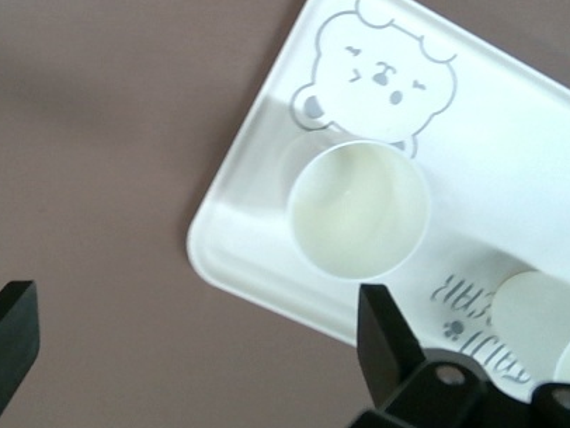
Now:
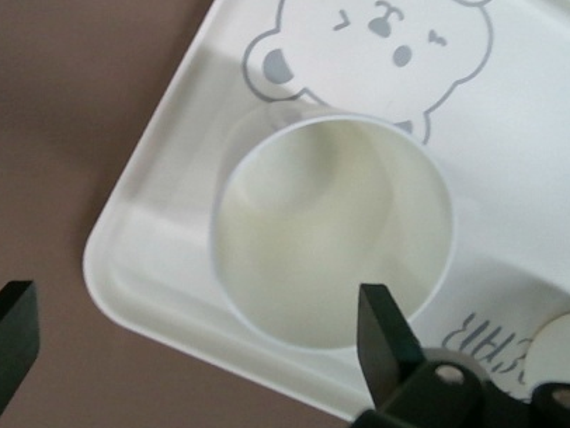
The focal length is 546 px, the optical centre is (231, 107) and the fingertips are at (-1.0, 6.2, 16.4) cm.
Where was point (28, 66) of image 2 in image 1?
[148, 112]
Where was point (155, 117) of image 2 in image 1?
[234, 144]
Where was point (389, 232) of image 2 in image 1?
[389, 216]
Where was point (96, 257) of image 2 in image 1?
[196, 238]
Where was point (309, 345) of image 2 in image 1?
[345, 279]
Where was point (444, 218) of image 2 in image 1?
[425, 207]
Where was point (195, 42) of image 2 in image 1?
[261, 94]
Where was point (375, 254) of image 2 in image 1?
[380, 231]
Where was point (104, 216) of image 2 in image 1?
[201, 211]
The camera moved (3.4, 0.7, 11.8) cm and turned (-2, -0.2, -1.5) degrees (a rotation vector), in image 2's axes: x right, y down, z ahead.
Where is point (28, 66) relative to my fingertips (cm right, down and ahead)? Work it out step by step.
Match in image 1: (148, 112)
Lens distortion: small
With the camera's turn undone = (148, 112) rotated by (2, 0.2, 1.5) degrees = (150, 91)
Parallax in x = 150 - 28 = 122 px
Pixels from centre = 150 - 231 = -81 px
Depth = (focal length * move right - pixels from centre * move ahead) / parallax = (546 * 3.4 - (-81) * 11.8) / 122 = (1856.4 - (-955.8)) / 122 = 2812.2 / 122 = 23.1 cm
Right of the camera = (x - centre x) * depth / focal length = (28 - 231) * 23.1 / 546 = -8.6 cm
Down from the camera = (y - centre y) * depth / focal length = (66 - 107) * 23.1 / 546 = -1.7 cm
Offset = (right, down, depth) - fingertips = (-8.6, -1.7, 23.1) - (-1.0, 6.2, 16.4) = (-7.6, -7.9, 6.7) cm
Is that point where the fingertips would close? no
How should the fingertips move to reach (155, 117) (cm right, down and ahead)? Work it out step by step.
Match in image 1: (234, 144)
Lens distortion: small
With the camera's turn undone = (234, 144) rotated by (2, 0.2, 1.5) degrees = (235, 125)
Parallax in x = 235 - 155 = 80 px
Pixels from centre = 235 - 231 = 4 px
Depth = (focal length * move right - pixels from centre * move ahead) / parallax = (546 * 3.4 - 4 * 11.8) / 80 = (1856.4 - 47.2) / 80 = 1809.2 / 80 = 22.6 cm
Right of the camera = (x - centre x) * depth / focal length = (155 - 231) * 22.6 / 546 = -3.1 cm
Down from the camera = (y - centre y) * depth / focal length = (117 - 107) * 22.6 / 546 = 0.4 cm
Offset = (right, down, depth) - fingertips = (-3.1, 0.4, 22.6) - (-1.0, 6.2, 16.4) = (-2.1, -5.8, 6.2) cm
Is that point where the fingertips would close? no
